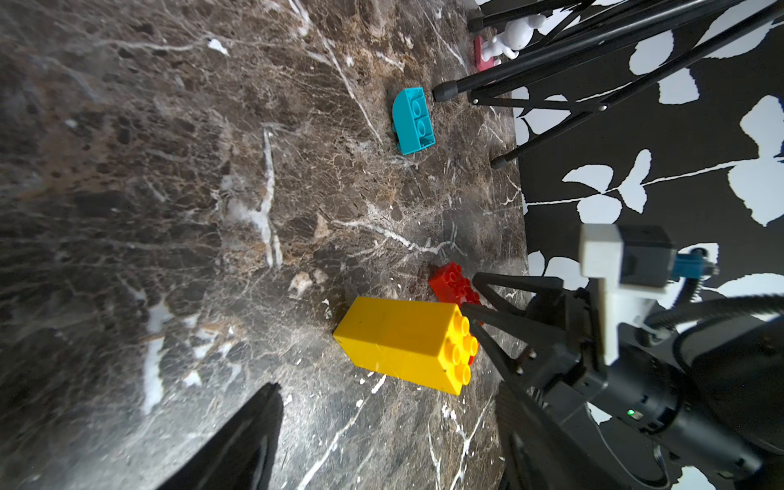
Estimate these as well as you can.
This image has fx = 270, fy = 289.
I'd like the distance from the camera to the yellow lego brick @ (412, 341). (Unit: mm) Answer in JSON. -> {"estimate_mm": 144}
